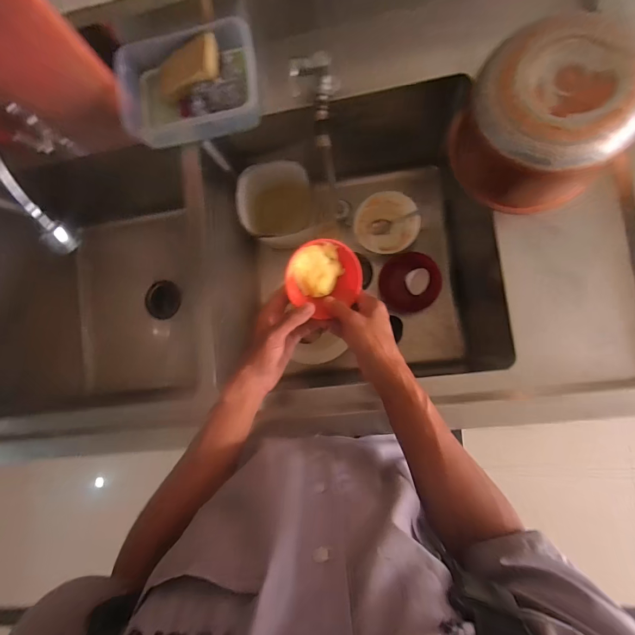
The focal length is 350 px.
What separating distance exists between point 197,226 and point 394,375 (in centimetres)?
45.1

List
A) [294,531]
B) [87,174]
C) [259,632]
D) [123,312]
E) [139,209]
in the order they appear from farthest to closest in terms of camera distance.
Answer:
1. [123,312]
2. [139,209]
3. [87,174]
4. [294,531]
5. [259,632]

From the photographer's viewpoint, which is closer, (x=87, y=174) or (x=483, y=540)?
(x=483, y=540)

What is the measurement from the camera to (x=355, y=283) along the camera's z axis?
19.38 inches

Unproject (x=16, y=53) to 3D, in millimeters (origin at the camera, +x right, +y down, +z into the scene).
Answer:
(-516, -454, 594)

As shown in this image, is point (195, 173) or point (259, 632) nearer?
point (259, 632)

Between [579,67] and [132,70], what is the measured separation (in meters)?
0.69

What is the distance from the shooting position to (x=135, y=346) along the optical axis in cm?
108.2

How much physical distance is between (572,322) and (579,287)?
0.06 metres

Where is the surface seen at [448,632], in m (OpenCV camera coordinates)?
(0.067, 0.161, 0.177)

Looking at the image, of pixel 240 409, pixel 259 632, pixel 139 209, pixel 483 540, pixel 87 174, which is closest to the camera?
pixel 259 632

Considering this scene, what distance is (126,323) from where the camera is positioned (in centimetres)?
106.9

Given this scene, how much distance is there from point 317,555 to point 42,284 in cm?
99.9

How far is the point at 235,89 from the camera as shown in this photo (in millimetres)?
603

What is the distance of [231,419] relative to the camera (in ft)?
1.43

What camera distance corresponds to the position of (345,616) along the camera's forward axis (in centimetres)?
19.4

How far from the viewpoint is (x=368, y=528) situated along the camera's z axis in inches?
10.80

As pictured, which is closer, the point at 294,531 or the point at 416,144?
the point at 294,531

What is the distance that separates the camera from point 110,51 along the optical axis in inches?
24.02

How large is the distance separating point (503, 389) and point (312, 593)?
20.99 inches

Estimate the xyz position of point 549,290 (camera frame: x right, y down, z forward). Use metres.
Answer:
(0.376, -0.044, 0.561)

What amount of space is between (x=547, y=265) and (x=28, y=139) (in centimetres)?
91.8

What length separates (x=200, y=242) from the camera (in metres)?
0.65
